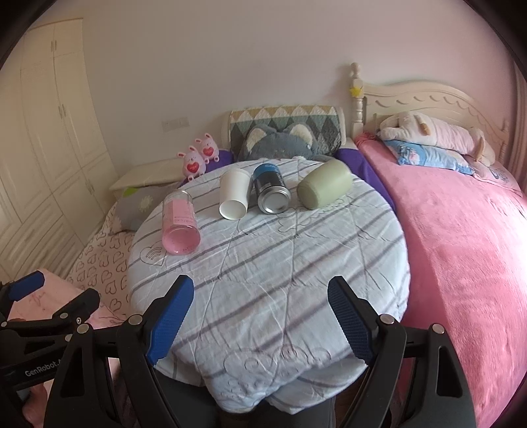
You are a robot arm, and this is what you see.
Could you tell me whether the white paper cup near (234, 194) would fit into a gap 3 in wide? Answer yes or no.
Yes.
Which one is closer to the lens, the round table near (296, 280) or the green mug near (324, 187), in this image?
round table
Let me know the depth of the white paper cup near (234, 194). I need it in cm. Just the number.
37.3
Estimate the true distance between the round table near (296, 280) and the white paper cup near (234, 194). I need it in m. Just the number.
0.195
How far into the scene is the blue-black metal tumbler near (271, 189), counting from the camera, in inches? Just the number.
14.2
